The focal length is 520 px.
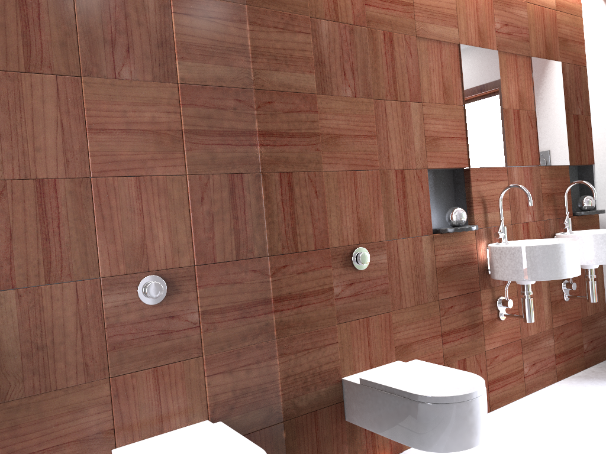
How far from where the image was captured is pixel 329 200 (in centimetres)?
165

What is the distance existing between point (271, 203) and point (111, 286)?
63 centimetres

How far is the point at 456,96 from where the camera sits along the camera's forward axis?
1.22 m

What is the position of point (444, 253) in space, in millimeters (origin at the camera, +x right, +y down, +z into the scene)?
(348, 65, 1288)

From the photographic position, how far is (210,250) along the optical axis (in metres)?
1.86

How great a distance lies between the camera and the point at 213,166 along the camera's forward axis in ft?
6.16

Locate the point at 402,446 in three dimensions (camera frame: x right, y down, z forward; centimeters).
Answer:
(28, 62, 147)

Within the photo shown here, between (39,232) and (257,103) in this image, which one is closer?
(39,232)

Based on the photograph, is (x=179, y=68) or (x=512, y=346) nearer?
(x=512, y=346)

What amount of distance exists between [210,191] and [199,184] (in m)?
0.05

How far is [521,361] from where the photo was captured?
114 cm

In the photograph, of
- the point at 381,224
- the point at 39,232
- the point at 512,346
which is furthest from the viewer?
the point at 39,232

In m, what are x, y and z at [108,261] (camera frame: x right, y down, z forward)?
(-0.62, 0.11, 1.67)

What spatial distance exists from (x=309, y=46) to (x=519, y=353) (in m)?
1.10

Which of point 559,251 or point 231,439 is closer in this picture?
point 559,251

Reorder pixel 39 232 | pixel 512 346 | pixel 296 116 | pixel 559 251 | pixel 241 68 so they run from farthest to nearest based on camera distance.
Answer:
pixel 241 68 → pixel 296 116 → pixel 39 232 → pixel 512 346 → pixel 559 251

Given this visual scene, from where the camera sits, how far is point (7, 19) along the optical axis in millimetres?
1538

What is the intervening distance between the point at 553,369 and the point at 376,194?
0.63 m

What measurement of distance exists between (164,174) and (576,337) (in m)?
1.32

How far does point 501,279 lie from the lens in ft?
3.81

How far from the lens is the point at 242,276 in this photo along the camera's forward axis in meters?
1.93

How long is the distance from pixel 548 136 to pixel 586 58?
0.15 meters

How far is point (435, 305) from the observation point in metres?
1.32
